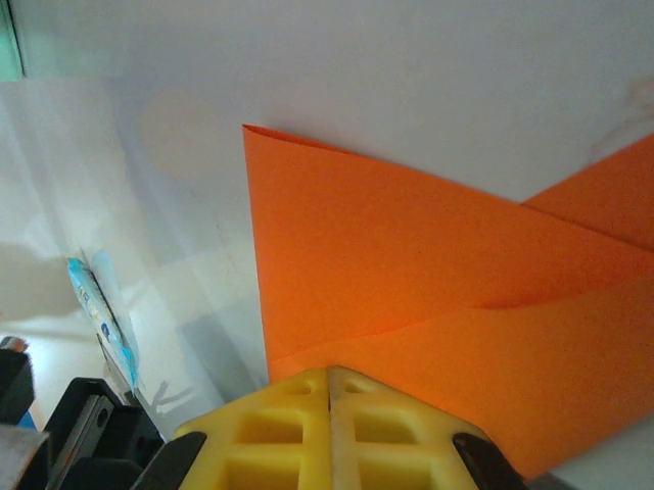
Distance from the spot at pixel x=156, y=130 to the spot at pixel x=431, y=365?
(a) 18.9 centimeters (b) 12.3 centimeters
b
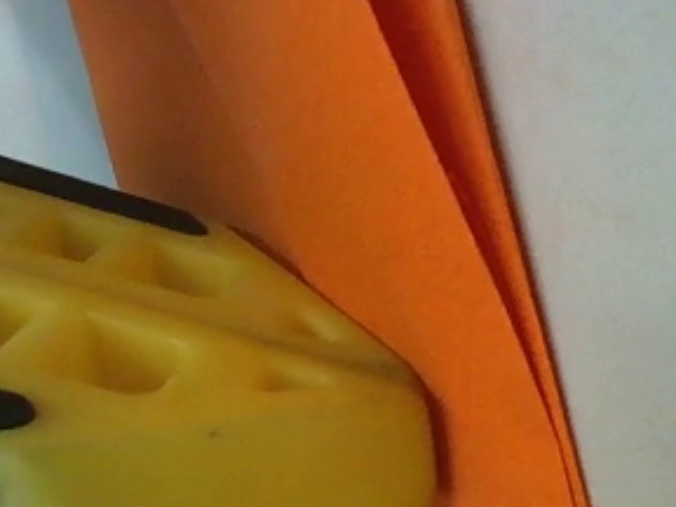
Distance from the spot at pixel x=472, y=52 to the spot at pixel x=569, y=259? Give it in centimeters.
1.8 centimeters
